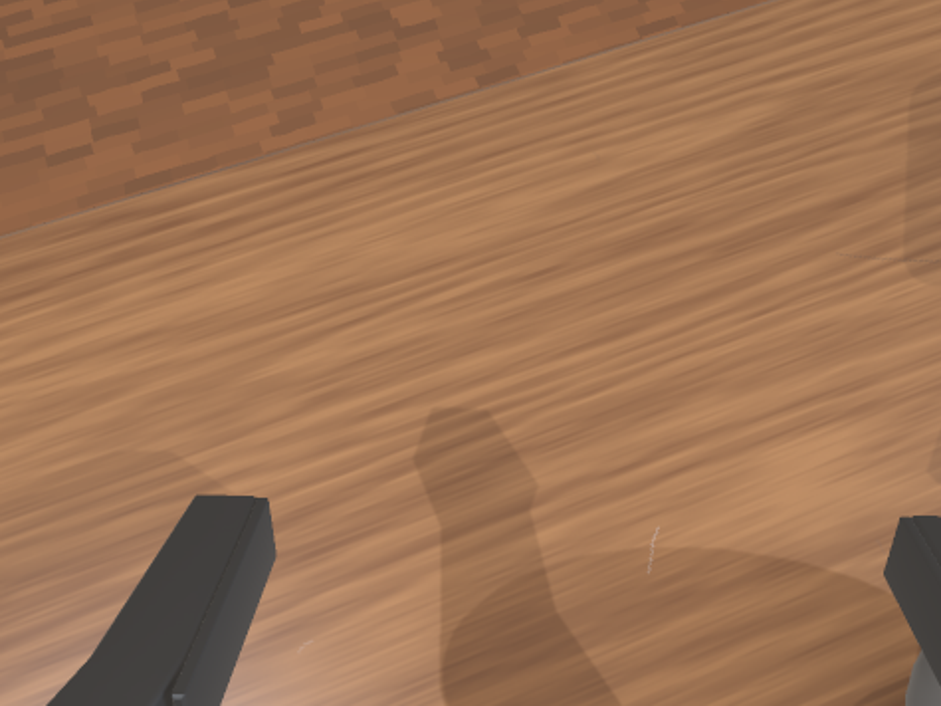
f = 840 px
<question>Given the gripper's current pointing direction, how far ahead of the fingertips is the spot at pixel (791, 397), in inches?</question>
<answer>2.9 in in the pointing direction.</answer>
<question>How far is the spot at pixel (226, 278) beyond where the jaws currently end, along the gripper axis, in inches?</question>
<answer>3.5 in from the fingertips.</answer>
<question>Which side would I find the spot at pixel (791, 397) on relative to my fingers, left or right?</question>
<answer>right</answer>
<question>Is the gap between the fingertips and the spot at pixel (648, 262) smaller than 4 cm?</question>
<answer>nope</answer>
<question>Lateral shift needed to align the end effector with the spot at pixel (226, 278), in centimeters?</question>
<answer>Looks like 8.1 cm left.</answer>
